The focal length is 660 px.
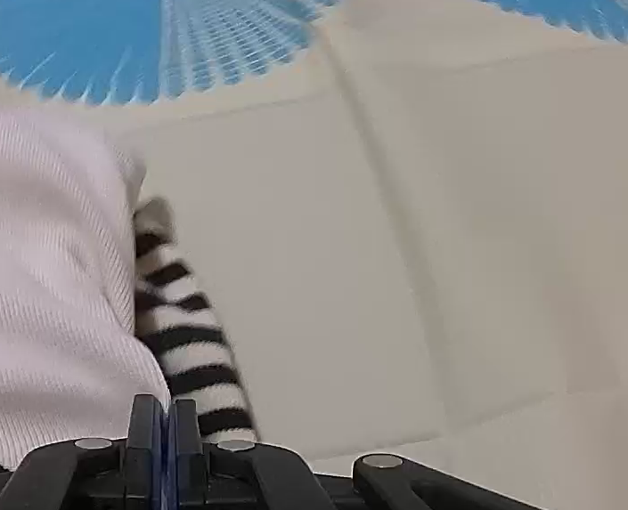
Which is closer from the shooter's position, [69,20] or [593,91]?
[593,91]

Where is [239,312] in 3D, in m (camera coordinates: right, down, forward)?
(-0.029, 0.022, 0.258)

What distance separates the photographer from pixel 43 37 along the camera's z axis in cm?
36.8

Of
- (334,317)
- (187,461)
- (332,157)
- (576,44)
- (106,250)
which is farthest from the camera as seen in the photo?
(576,44)

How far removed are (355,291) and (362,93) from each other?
116 mm

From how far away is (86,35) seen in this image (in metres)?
0.36

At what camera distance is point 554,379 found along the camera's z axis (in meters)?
0.24

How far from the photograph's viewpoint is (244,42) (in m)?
0.36

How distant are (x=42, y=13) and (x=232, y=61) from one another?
14.3 centimetres

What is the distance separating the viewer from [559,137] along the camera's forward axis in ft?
1.03

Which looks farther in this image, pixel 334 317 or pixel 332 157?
pixel 332 157

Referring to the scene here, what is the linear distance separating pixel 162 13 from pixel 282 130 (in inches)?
5.05

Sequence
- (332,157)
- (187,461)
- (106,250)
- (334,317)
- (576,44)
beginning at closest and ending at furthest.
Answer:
(187,461) < (106,250) < (334,317) < (332,157) < (576,44)

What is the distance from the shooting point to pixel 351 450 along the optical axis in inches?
8.92

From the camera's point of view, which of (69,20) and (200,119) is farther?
(69,20)

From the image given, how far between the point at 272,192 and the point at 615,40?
0.24 metres

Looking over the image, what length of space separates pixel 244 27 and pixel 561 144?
185 mm

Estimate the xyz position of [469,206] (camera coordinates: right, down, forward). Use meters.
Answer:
(0.069, -0.021, 0.288)

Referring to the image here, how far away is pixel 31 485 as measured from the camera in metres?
0.08

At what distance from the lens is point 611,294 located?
0.863 feet

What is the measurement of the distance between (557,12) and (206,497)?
1.237 feet

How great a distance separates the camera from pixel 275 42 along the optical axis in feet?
1.16

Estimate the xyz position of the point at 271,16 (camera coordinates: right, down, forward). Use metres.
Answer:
(-0.021, -0.137, 0.368)
